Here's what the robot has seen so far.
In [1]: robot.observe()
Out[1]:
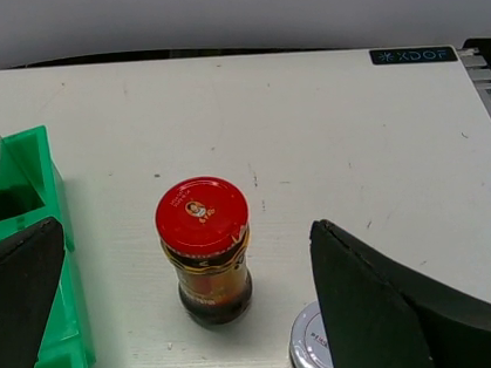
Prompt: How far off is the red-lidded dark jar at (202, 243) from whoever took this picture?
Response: 12.2 in

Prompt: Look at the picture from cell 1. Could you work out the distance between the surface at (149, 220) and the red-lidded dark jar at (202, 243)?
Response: 7.5 in

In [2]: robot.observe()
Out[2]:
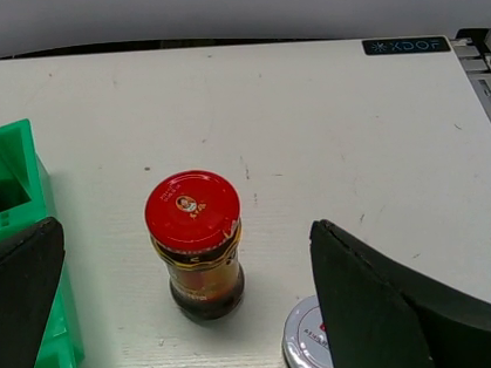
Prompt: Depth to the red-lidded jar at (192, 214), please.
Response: 12.2 in

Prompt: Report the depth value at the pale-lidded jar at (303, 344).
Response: 11.7 in

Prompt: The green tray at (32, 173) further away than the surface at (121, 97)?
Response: No

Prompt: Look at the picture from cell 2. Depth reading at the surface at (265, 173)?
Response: 19.8 in

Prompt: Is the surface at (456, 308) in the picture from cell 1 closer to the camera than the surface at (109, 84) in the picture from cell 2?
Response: Yes

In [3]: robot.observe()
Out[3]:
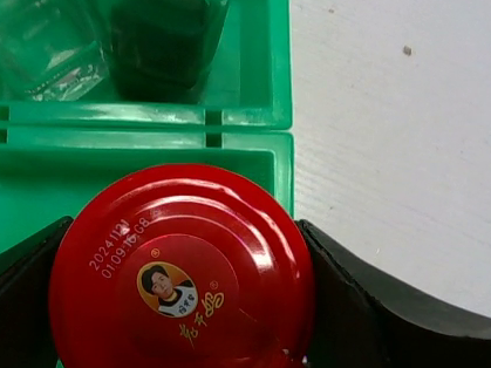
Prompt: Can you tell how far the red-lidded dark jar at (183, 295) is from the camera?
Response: 4.1 in

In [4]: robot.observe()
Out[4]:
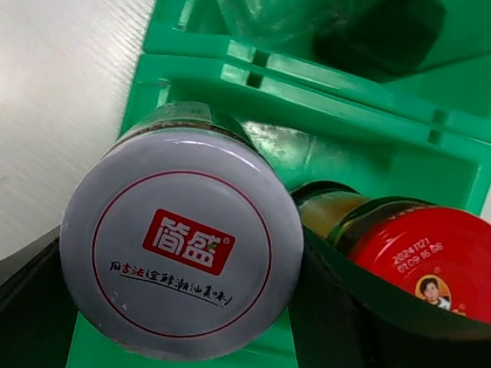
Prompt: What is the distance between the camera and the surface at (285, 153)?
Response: 11.3 in

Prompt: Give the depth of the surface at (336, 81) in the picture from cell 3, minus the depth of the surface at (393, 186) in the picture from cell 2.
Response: -7.7 in

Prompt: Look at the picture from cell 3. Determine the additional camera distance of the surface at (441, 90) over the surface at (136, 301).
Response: 8.0 in

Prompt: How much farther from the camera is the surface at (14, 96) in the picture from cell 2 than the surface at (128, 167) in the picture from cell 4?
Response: 19.1 in

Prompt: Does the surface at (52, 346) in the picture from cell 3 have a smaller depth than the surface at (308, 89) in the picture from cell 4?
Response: Yes

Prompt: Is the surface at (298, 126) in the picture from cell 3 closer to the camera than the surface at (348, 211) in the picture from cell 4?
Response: No

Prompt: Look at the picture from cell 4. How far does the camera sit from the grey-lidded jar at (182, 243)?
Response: 4.4 in

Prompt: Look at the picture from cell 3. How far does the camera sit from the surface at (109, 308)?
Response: 4.1 in

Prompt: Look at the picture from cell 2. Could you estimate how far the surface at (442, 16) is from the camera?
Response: 25.2 in

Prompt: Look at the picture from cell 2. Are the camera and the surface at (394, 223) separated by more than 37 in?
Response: No

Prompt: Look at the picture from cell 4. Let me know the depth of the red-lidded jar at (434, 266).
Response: 6.3 in

